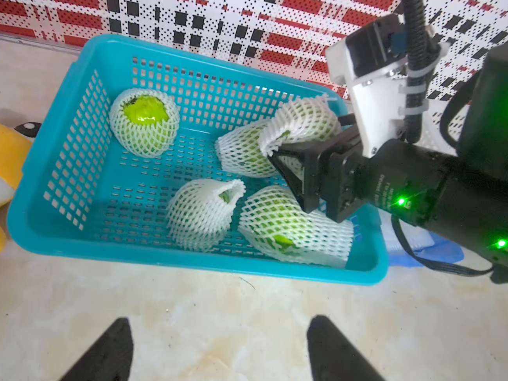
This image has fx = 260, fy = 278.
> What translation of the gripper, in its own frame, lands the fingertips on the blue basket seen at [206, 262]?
1.2 cm to the left, 6.9 cm down and 10.9 cm forward
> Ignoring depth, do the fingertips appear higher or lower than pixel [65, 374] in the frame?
higher
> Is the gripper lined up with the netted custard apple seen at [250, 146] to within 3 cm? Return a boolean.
false
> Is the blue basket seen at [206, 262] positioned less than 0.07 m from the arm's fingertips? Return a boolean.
false
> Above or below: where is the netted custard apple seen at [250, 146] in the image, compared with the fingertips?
above
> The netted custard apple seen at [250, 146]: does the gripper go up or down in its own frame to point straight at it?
down
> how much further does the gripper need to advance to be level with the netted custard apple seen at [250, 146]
27.3 cm
